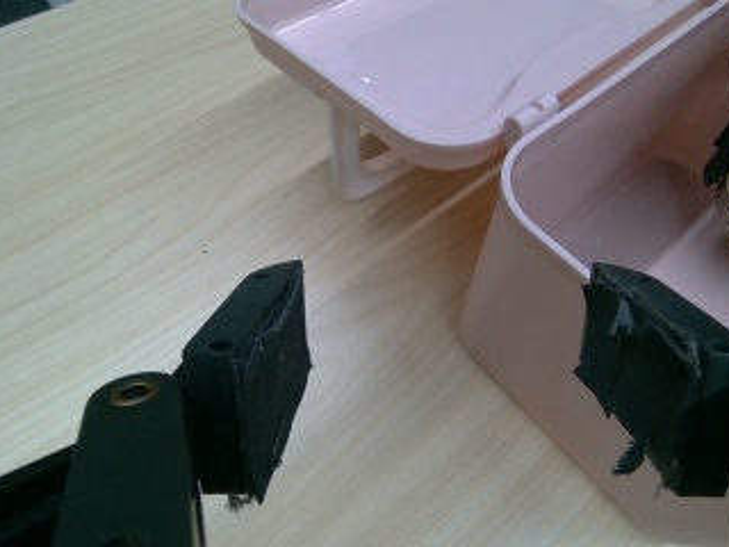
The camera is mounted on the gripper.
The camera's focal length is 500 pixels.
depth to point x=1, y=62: 15 inches
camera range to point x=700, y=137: 12 inches
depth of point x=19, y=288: 11 inches
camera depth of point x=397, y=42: 9 inches
